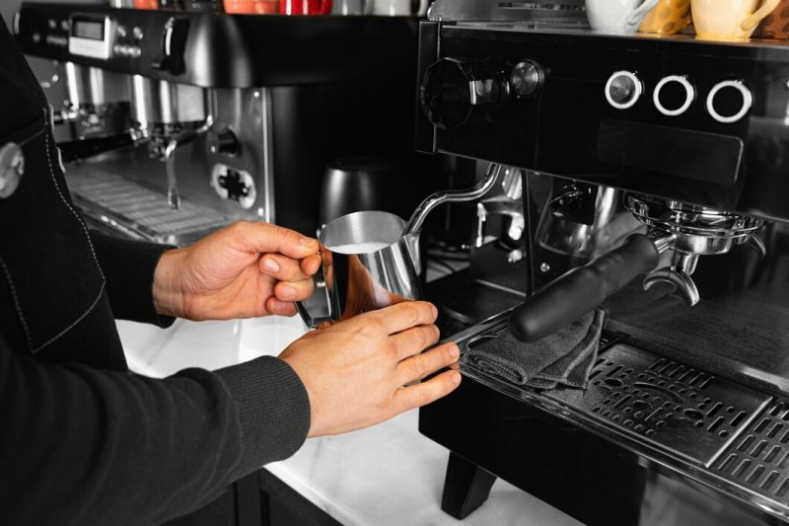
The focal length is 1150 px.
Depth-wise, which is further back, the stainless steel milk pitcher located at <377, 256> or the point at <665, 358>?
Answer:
the point at <665, 358>
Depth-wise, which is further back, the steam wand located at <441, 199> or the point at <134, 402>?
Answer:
the steam wand located at <441, 199>
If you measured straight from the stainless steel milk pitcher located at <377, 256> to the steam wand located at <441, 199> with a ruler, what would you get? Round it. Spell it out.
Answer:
five inches
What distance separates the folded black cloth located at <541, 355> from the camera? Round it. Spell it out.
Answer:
thirty-seven inches
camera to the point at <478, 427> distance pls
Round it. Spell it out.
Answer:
thirty-seven inches
